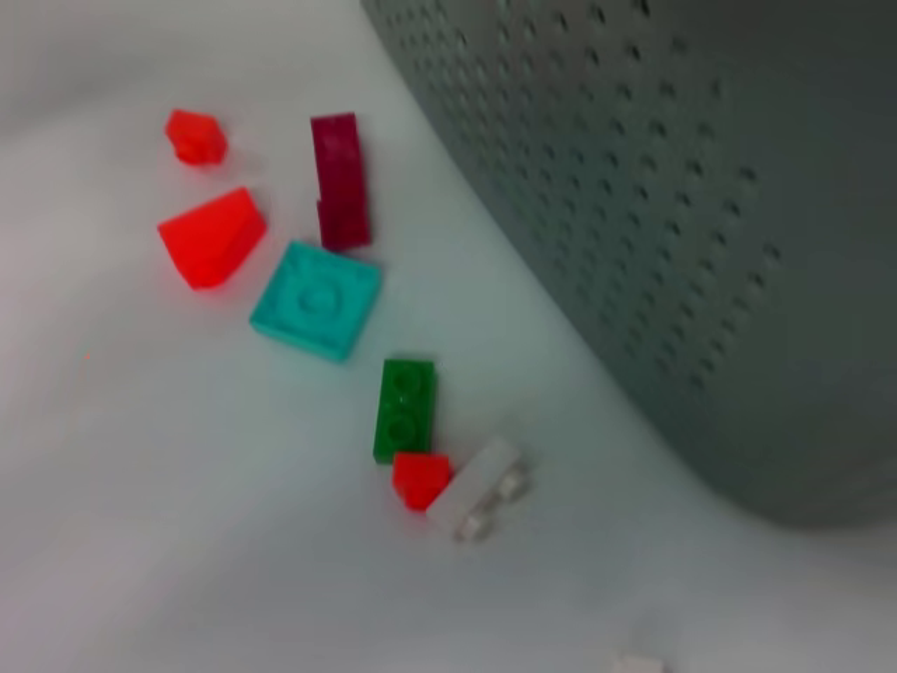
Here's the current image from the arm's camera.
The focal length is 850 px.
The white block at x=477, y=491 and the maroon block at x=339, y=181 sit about 12 centimetres from each other.
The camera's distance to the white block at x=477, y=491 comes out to 24 centimetres.
